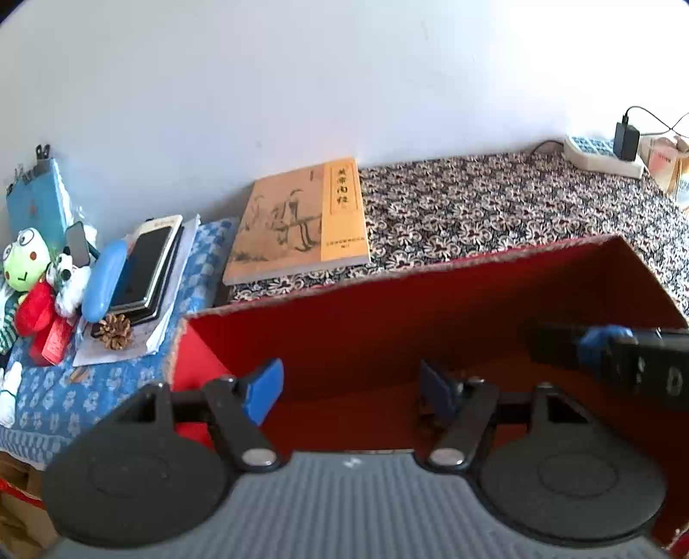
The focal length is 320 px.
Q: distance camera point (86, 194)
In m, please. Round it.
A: Approximately 0.46 metres.
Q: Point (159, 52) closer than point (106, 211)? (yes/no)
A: Yes.
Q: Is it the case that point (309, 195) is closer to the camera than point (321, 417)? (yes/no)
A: No.
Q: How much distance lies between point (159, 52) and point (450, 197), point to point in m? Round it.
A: Approximately 0.51 metres.
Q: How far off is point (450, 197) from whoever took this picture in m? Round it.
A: Approximately 0.42 metres.
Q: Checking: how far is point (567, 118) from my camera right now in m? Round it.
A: Approximately 0.44 metres.
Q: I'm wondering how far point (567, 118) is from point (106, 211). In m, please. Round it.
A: Approximately 0.92 metres.
